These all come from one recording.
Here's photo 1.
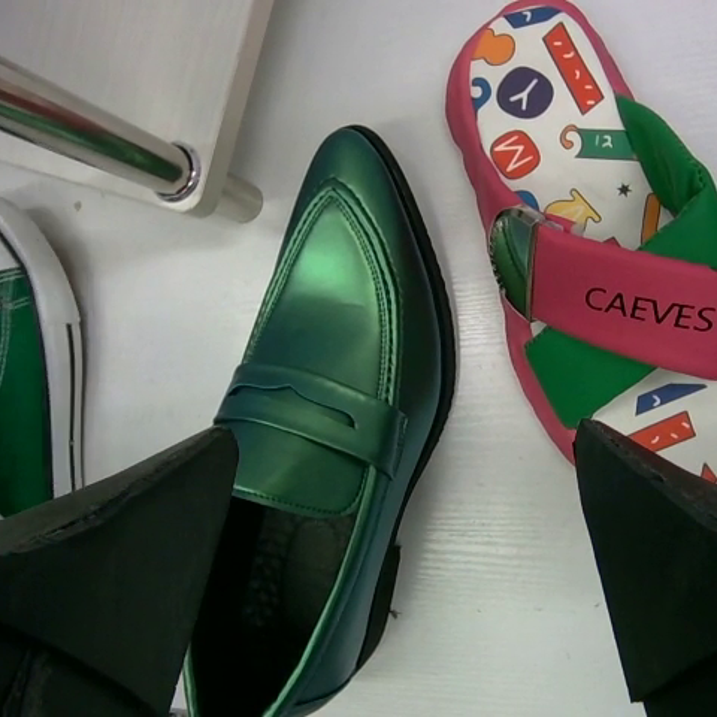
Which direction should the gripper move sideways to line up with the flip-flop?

right

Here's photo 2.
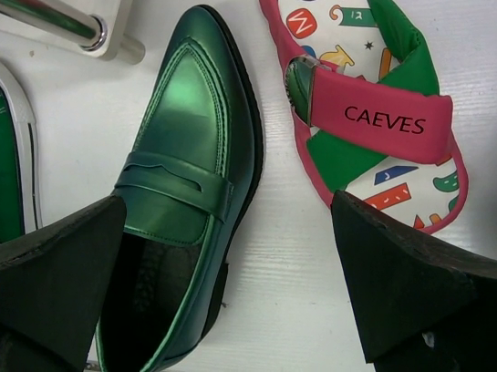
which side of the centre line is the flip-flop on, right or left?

right

